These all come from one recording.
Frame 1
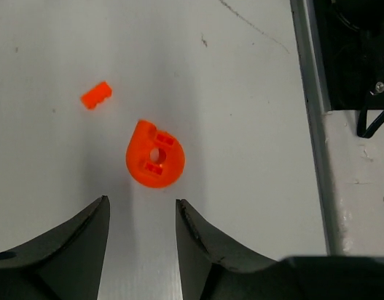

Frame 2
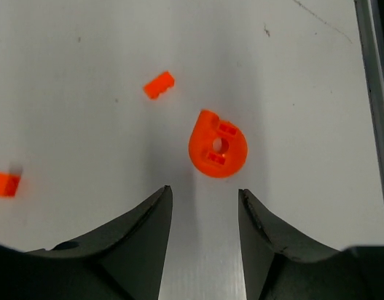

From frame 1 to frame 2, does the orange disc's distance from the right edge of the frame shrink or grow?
shrink
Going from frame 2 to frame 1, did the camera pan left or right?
right
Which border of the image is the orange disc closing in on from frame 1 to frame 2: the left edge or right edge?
right edge
